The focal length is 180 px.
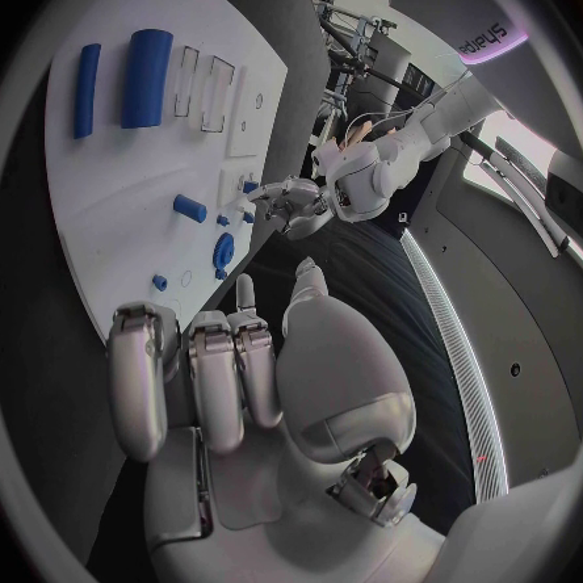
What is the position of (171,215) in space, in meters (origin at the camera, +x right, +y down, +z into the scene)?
(-0.123, -0.062, 0.151)

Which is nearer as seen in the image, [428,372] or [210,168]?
[210,168]

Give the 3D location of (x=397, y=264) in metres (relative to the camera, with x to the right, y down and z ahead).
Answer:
(1.356, -0.279, 2.032)

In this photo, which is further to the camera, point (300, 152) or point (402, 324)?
point (402, 324)

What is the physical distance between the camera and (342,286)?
1.20 meters

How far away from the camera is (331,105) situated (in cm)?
131.0

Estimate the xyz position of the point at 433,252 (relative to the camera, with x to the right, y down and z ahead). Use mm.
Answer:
(1924, -424, 1920)

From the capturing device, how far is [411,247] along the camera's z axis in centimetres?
246.6

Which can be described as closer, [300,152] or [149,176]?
[149,176]

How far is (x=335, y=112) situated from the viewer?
131.4 cm

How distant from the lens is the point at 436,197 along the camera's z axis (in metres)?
2.12

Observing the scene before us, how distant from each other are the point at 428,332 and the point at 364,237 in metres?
1.21

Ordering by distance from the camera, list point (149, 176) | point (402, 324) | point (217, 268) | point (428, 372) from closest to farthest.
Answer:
point (149, 176)
point (217, 268)
point (428, 372)
point (402, 324)

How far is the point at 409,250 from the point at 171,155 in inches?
125.92

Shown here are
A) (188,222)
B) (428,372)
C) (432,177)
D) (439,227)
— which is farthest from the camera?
(432,177)

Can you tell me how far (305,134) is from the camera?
531 millimetres

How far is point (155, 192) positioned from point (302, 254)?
115.6 centimetres

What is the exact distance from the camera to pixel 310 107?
456mm

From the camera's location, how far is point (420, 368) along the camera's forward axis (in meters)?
1.00

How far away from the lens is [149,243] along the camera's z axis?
133 millimetres

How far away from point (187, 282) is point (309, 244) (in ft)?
3.96

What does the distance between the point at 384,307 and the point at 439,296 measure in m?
0.99

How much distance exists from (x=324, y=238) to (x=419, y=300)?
47.56 inches
